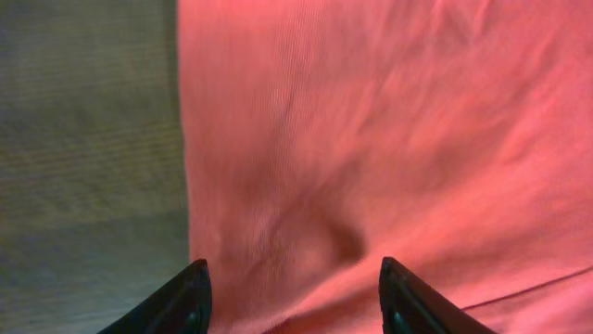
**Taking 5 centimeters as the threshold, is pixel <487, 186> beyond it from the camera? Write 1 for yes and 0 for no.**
1

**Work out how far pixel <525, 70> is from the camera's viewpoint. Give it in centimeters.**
I'd estimate 11.8 centimeters.

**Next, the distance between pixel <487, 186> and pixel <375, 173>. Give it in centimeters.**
About 4.6 centimeters.

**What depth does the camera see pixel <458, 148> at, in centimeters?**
I'd say 11.6 centimeters.

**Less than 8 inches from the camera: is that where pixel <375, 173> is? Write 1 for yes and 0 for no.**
1

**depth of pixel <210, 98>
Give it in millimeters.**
Close to 111 millimeters.

